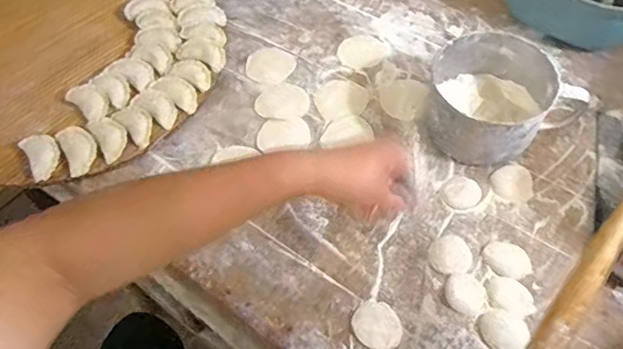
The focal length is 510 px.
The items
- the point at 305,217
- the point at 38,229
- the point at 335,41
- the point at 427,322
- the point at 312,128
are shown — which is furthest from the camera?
the point at 335,41

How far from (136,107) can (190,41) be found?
0.433 ft

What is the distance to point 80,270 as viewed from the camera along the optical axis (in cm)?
35.5

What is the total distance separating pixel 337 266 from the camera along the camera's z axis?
56.9cm

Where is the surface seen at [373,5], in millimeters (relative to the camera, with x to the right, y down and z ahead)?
(97, -267, 808)

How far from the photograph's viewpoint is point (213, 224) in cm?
39.6

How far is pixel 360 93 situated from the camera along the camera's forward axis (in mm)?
698

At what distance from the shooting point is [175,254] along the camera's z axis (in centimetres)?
39.8

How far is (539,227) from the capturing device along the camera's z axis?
0.587 metres

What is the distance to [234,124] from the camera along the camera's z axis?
0.684 m

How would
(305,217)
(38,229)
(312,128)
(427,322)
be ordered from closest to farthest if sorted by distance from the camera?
(38,229) < (427,322) < (305,217) < (312,128)

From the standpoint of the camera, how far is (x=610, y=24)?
70.1 centimetres

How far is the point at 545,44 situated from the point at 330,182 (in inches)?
19.96

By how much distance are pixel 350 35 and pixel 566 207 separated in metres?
0.383

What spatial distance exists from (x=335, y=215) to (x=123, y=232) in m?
0.289

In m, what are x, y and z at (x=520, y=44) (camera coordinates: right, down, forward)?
(0.259, -0.162, 0.636)

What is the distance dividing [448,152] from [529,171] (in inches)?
3.98

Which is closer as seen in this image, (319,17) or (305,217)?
(305,217)

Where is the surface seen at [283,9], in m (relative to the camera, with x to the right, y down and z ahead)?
(-0.044, -0.258, 0.799)

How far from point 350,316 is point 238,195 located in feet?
0.711

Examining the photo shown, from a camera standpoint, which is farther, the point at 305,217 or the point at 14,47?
the point at 14,47

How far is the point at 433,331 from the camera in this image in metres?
0.526

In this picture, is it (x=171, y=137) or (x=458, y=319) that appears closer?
(x=458, y=319)
